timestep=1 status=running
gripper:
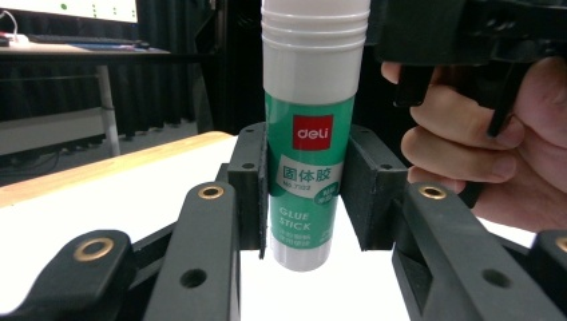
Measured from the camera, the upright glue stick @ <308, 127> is 87 mm away.
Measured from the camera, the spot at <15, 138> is 1322 mm away.
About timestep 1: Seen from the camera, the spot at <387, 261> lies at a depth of 286 mm.
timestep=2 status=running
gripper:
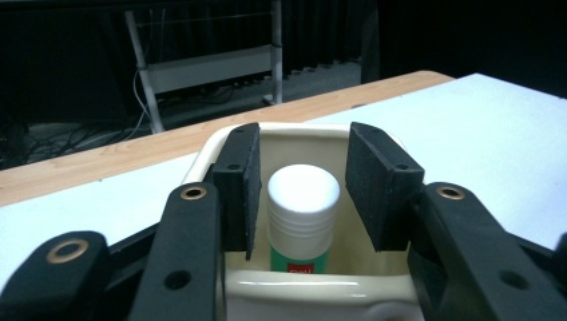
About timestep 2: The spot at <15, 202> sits 270 mm from the camera.
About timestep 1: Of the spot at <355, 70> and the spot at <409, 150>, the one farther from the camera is the spot at <409, 150>.
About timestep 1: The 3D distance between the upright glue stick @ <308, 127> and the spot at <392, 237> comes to 41 mm.
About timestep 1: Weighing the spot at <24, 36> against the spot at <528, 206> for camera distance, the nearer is the spot at <528, 206>.
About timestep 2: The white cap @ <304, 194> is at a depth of 98 mm.
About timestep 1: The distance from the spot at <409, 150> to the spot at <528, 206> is 71 mm.
